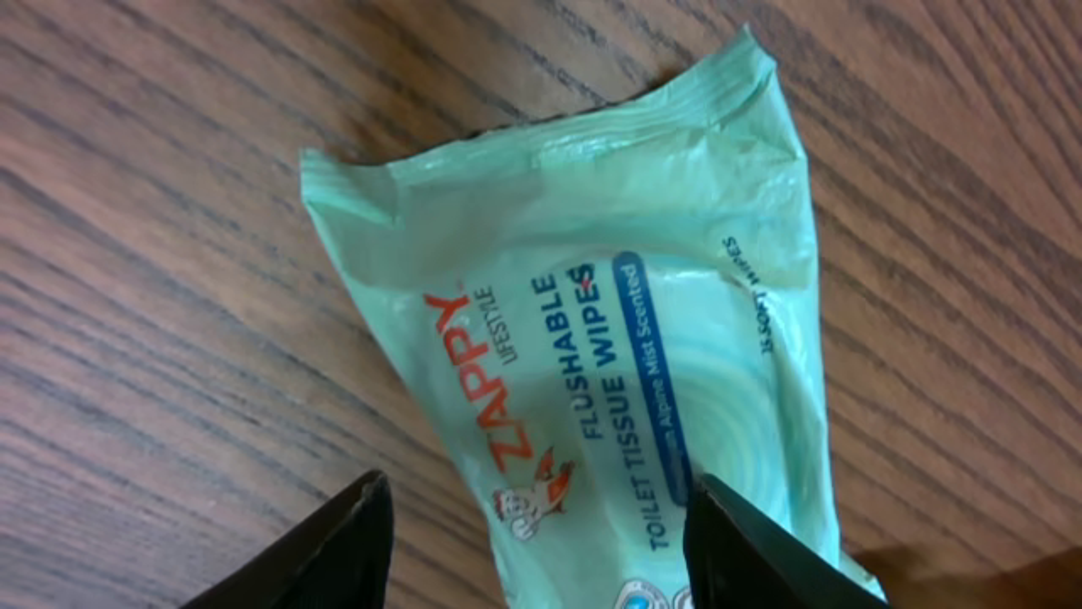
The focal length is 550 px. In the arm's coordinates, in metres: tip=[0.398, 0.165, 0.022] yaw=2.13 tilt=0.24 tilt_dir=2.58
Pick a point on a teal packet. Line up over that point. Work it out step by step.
Teal packet: at (577, 254)
Going straight down, the gripper lands at: (524, 469)
Offset right in the image: about 0.009 m
Offset up in the image: about 0.041 m
Image right, in the arm's axes = (cos(yaw), sin(yaw)) = (cos(2.13), sin(2.13)) = (-0.531, 0.848)
Image up, in the arm's axes = (-sin(yaw), cos(yaw)) = (-0.848, -0.531)
Move = offset right * image right + offset up * image up = 0.009 * (-0.531, 0.848) + 0.041 * (-0.848, -0.531) = (-0.040, -0.014) m
Target = tip + move = (0.398, 0.165) + (-0.040, -0.014) = (0.358, 0.151) m
Distance to move = sqrt((-0.040)^2 + (-0.014)^2) = 0.042 m
Lined up to begin with (within 0.02 m)? 0.042 >= 0.02, so no
